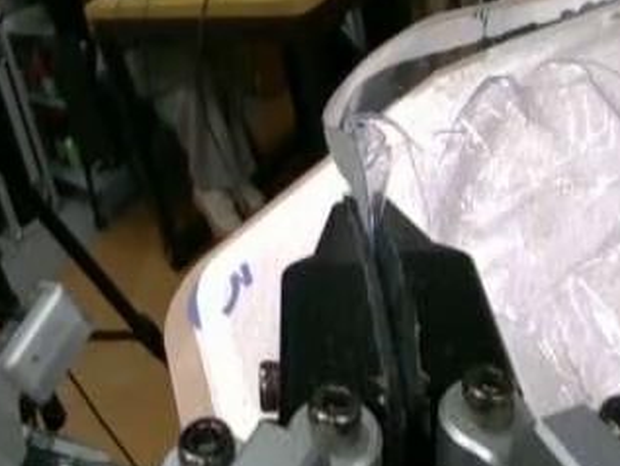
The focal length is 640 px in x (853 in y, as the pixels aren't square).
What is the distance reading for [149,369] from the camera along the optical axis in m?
1.91

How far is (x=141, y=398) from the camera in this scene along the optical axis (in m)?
1.82

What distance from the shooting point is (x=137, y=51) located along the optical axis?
206.6cm

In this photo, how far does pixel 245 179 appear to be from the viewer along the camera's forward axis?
2.24 metres

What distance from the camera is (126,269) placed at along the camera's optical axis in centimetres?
233.6

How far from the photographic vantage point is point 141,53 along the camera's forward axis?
207.0cm

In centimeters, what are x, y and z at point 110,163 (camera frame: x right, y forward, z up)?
(-80.6, 253.4, 21.4)

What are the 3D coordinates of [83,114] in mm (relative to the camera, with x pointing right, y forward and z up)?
(-865, 2384, 341)

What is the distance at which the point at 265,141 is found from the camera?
2764 mm

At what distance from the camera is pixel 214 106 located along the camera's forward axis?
207.7 centimetres

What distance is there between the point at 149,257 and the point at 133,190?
18.09 inches

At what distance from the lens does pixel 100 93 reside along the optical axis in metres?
2.33

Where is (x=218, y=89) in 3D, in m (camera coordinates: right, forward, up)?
(-0.302, 2.068, 0.358)
